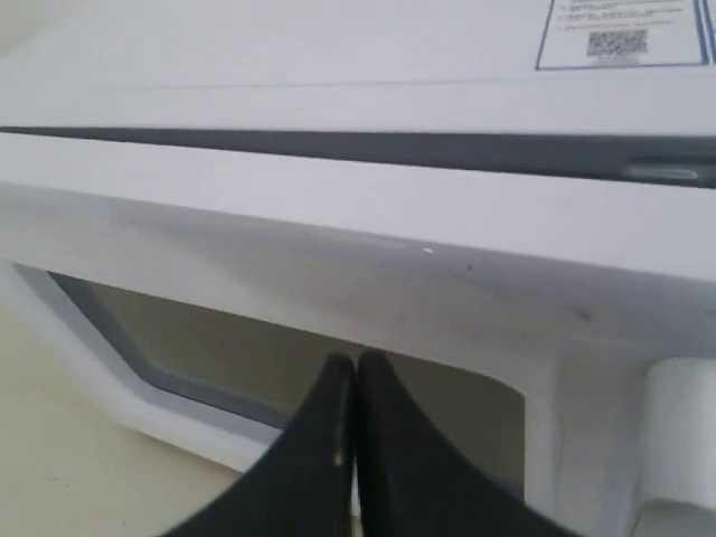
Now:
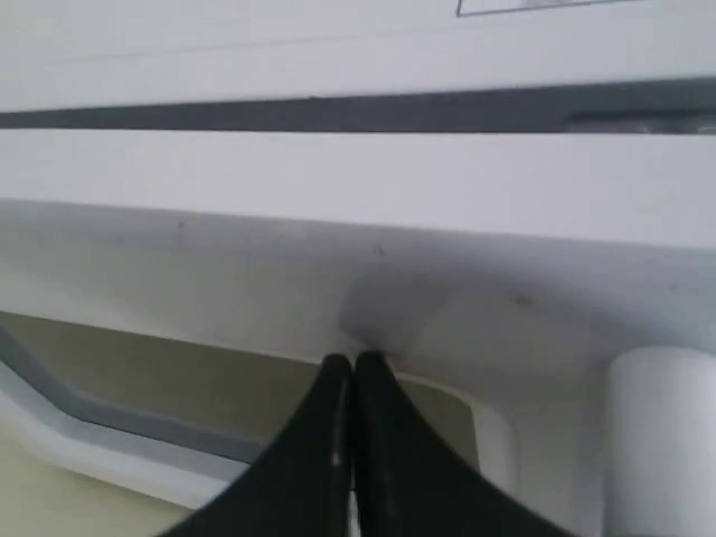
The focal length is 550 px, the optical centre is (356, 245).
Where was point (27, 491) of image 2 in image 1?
[103, 451]
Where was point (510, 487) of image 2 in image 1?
[555, 467]
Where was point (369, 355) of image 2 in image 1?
on the gripper
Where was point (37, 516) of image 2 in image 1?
[112, 473]
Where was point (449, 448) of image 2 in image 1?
on the gripper
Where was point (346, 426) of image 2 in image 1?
on the gripper
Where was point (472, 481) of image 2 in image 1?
on the gripper
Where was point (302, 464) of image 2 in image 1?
on the gripper
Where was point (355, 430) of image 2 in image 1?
on the gripper
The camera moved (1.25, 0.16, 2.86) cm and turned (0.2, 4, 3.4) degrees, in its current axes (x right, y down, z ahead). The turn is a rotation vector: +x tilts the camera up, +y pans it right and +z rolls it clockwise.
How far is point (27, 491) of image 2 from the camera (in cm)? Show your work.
In image 1: (103, 451)
Lens distortion: small
With the camera's turn undone = (103, 451) rotated by (-0.2, -4, -3.4) degrees = (68, 477)
Parallax in x = 68 − 27 = 41 px
Pixels from centre = 68 − 356 = -288 px
Depth = (focal length × move right − pixels from centre × move ahead) ÷ parallax = (550 × 1.25 − (-288) × 2.86) ÷ 41 = (687.5 − (-823.68)) ÷ 41 = 1511.18 ÷ 41 = 36.9 cm
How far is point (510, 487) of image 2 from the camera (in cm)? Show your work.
In image 1: (555, 467)
Lens distortion: small
With the camera's turn undone = (555, 467) rotated by (-0.2, -4, -3.4) degrees = (525, 453)
Parallax in y = 453 − 487 = -34 px
Pixels from centre = 453 − 245 = 208 px
Depth = (focal length × move down − pixels from centre × move ahead) ÷ parallax = (550 × 0.16 − 208 × 2.86) ÷ (-34) = (88 − 594.88) ÷ (-34) = -506.88 ÷ (-34) = 14.9 cm
